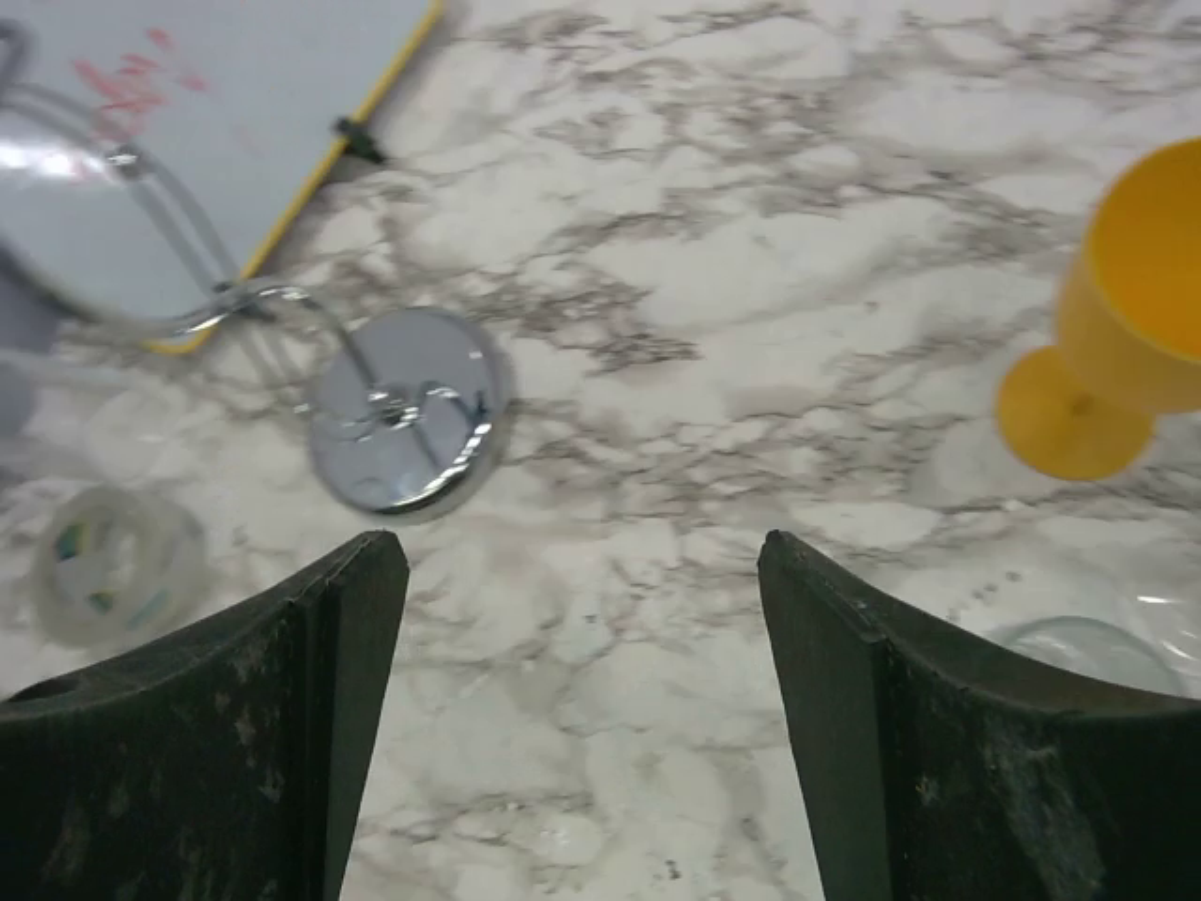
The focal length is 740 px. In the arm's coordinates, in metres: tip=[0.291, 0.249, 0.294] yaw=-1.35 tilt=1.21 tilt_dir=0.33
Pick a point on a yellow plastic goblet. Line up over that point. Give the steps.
Yellow plastic goblet: pixel (1145, 286)
Spot straight below the gripper: (745, 644)
Gap right in the picture: about 0.181 m
Gap up in the picture: about 0.126 m
Picture right, in the arm's axes = (cos(yaw), sin(yaw)) = (cos(-1.35), sin(-1.35)) = (0.219, -0.976)
Picture up, in the arm's axes = (-sin(yaw), cos(yaw)) = (0.976, 0.219)
Move = gap right * picture right + gap up * picture up = 0.181 * (0.219, -0.976) + 0.126 * (0.976, 0.219) = (0.163, -0.149) m
New position = tip + move = (0.291, 0.249) + (0.163, -0.149) = (0.454, 0.100) m
Distance to move = sqrt(0.163^2 + (-0.149)^2) = 0.221 m
Lined up before the move (within 0.02 m)? 0.221 >= 0.02, so no
